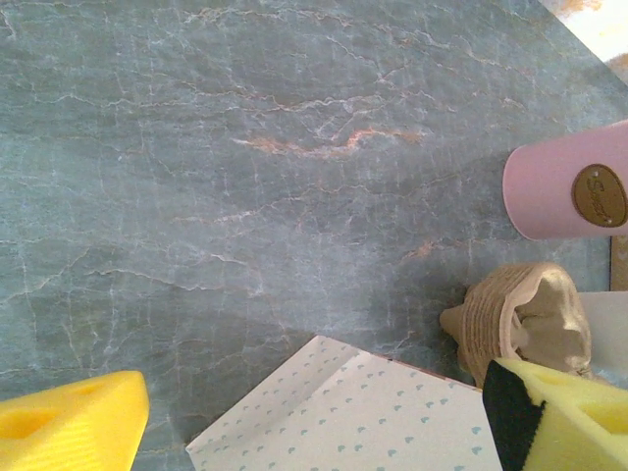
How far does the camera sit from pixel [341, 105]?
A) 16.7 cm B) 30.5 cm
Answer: B) 30.5 cm
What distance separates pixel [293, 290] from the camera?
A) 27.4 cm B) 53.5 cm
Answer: A) 27.4 cm
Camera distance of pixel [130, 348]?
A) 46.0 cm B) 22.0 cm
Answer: B) 22.0 cm
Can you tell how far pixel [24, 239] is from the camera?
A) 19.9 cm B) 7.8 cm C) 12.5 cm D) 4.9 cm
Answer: A) 19.9 cm
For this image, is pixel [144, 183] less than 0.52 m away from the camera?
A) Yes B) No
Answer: A) Yes
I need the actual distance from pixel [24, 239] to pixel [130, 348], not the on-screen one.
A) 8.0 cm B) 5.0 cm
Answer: A) 8.0 cm
